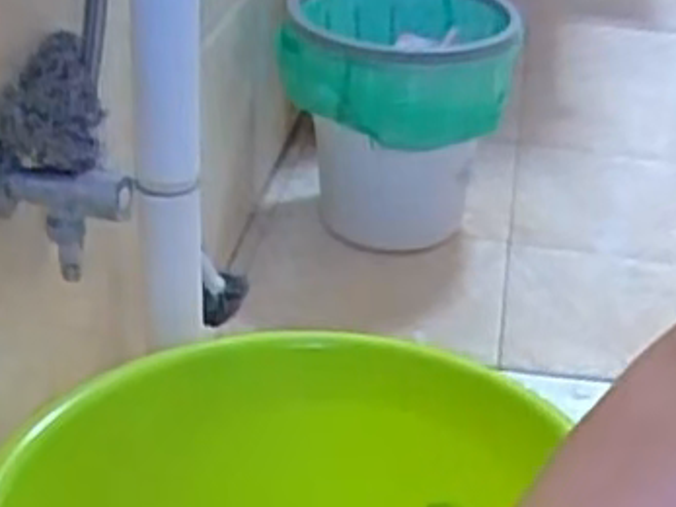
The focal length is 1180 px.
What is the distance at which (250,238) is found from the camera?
52.27 inches

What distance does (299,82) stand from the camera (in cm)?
121.7

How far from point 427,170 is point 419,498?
648mm

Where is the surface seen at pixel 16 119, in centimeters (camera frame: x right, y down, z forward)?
(-18.5, -7.7, 69.9)

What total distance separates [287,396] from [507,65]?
72.9 cm

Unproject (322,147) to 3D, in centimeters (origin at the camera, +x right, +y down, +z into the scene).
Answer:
(-1.7, -11.9, 133.3)

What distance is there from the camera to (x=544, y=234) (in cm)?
143.7

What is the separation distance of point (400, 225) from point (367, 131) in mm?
149

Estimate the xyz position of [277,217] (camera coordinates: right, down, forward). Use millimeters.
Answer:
(-70, -42, 1394)

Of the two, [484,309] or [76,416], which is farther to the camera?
[484,309]

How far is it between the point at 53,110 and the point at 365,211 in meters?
0.670

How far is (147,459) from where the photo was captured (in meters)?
0.686

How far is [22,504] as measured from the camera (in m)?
0.680

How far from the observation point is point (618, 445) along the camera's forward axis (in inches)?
12.59

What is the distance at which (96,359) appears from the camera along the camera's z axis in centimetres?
83.6

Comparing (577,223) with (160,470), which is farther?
(577,223)

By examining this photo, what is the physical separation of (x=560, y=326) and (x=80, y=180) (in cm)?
73.2

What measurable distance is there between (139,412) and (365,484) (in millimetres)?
154

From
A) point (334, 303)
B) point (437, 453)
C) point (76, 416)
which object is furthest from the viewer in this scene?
point (334, 303)

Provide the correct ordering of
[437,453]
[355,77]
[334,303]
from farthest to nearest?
1. [334,303]
2. [355,77]
3. [437,453]

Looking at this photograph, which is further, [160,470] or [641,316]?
[641,316]

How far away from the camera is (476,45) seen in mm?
1234

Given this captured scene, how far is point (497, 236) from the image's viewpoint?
4.876 feet
